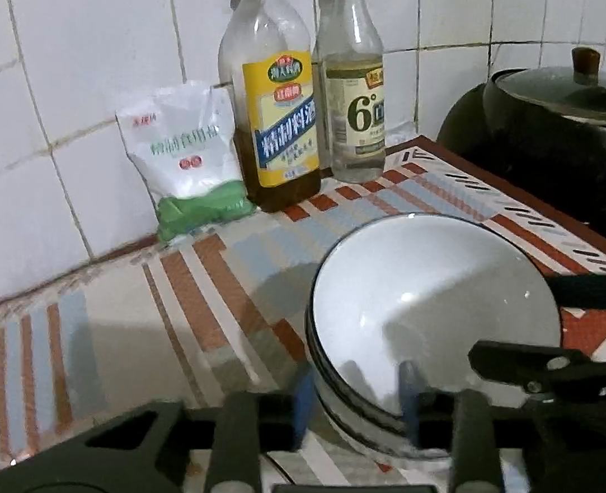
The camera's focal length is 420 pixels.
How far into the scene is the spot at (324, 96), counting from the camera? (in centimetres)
45.1 cm.
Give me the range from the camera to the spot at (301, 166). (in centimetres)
43.3 cm.
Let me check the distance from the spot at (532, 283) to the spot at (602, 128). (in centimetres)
31.0 cm.
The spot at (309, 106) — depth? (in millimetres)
405 mm.
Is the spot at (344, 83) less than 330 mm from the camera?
No.
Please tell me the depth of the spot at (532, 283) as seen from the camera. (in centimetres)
18.6 cm.
